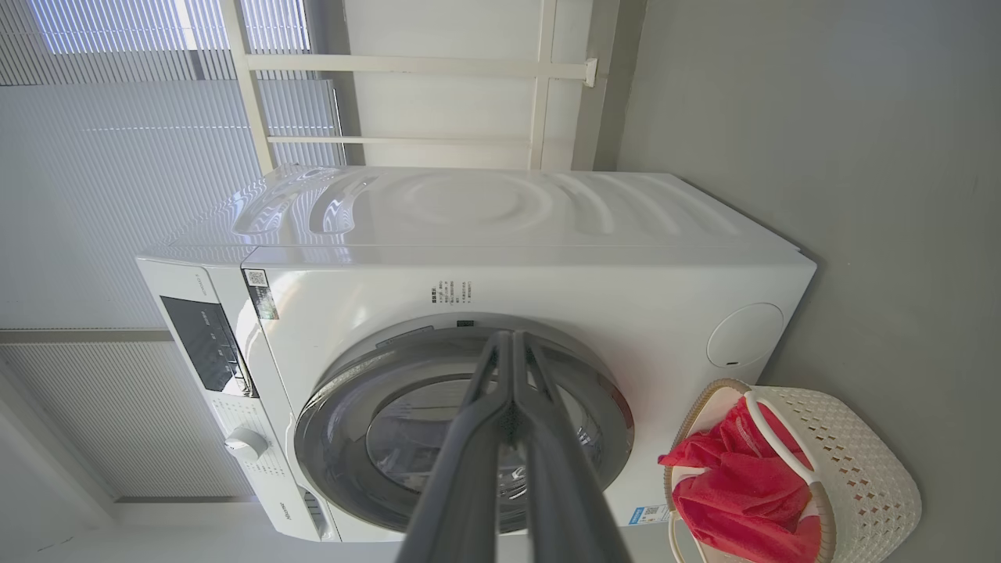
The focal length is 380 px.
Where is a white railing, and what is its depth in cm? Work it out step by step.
Position in the image: (540, 69)
Edges: (239, 87), (548, 87)
Size in the image = 548 − 239 = 309 px
True size ≈ 77.2 cm
Depth = focal length × true size / size in the image = 380 × 77.2 / 309 = 94.9 cm
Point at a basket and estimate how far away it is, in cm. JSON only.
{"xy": [866, 499], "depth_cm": 32.4}
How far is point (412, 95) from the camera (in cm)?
101.7
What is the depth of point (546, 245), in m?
0.469
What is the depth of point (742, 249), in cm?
47.1
